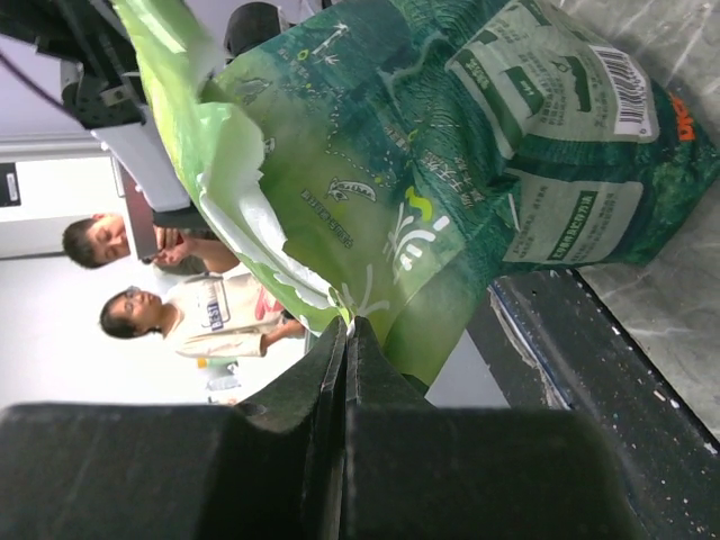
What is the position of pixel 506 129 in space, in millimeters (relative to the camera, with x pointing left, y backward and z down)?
(-49, -155, -48)

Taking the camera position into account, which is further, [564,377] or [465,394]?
[465,394]

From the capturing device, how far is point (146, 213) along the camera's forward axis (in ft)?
3.196

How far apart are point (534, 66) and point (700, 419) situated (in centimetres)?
16.7

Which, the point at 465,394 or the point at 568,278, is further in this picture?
the point at 465,394

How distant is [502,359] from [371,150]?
0.698ft

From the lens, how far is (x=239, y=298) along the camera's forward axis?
1765 millimetres

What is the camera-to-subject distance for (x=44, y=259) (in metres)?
2.625

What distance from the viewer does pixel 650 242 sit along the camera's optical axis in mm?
188

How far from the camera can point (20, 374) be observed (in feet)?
7.760

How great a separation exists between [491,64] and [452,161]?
40 millimetres

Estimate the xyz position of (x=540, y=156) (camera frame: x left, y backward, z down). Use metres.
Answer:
(-0.062, -0.158, -0.040)

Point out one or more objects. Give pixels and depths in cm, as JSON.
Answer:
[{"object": "bag", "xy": [450, 169], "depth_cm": 15.3}]

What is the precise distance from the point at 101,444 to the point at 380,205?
0.134 m

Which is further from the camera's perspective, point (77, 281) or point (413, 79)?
point (77, 281)

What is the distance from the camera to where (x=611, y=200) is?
169 millimetres

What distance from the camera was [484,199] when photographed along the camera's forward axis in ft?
0.501

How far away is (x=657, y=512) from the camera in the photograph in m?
0.215
